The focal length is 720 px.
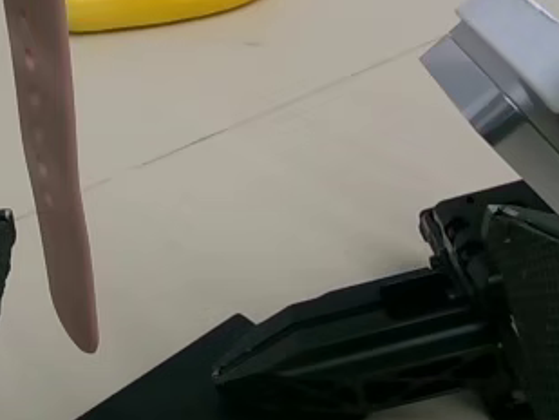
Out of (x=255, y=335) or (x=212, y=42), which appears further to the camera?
(x=212, y=42)

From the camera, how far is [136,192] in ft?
1.08

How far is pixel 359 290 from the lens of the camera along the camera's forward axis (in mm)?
226

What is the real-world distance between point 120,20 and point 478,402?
0.35 meters

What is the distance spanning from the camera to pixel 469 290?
0.682 ft

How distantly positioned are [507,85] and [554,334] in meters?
0.07

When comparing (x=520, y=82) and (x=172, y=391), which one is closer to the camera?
(x=520, y=82)

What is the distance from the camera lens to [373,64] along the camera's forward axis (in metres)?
0.43

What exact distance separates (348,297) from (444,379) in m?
0.04

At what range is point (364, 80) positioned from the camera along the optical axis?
1.355 ft

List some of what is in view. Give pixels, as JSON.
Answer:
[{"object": "hanging strap", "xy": [40, 55]}]

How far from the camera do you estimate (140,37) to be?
1.573ft

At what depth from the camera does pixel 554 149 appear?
6.08 inches

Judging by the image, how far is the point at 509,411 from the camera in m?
0.22

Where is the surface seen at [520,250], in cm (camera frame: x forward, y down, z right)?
(9.9, 0.5, 3.2)

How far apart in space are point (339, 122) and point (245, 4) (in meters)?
0.19

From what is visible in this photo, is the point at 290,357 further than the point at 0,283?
Yes

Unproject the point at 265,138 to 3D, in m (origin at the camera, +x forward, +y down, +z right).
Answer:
(0.364, -0.036, -0.008)
